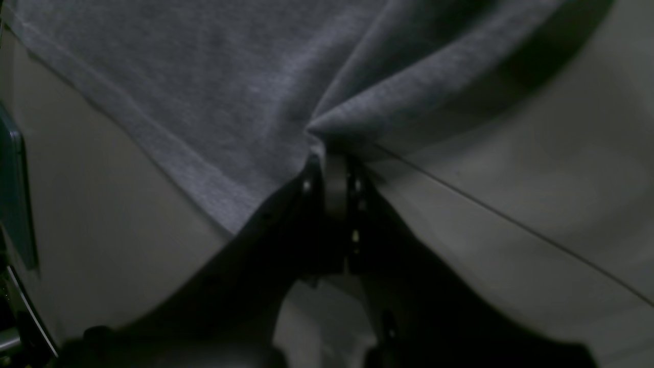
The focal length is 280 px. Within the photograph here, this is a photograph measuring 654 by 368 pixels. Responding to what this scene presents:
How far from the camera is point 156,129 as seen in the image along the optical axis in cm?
13.4

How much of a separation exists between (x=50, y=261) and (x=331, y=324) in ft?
0.88

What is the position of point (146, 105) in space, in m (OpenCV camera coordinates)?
(-0.088, -0.039, 0.131)

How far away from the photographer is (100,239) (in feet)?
0.60

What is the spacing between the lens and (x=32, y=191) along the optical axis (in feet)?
0.68

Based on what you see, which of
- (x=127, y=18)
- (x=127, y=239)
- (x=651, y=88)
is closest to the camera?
(x=651, y=88)

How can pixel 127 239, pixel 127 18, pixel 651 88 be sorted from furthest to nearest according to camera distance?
pixel 127 239 > pixel 127 18 > pixel 651 88

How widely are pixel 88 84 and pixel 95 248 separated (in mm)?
114

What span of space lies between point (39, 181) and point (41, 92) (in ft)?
0.25

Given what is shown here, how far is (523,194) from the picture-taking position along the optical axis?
0.269ft

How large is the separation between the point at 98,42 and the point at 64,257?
18.4 centimetres

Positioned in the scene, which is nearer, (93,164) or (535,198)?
(535,198)

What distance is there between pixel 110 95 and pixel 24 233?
0.681 feet

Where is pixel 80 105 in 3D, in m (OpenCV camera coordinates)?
(-0.137, -0.045, 0.149)

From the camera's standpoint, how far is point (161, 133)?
133 mm

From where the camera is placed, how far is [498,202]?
0.09 m

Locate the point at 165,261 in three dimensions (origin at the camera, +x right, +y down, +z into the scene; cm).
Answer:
(-9.5, 4.3, 15.7)

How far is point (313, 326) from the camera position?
0.12 m

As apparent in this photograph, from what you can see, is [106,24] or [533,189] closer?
[533,189]

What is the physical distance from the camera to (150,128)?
13.5cm

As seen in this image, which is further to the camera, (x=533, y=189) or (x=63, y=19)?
(x=63, y=19)

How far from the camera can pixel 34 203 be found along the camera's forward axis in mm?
213

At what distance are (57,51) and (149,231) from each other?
4.25 inches
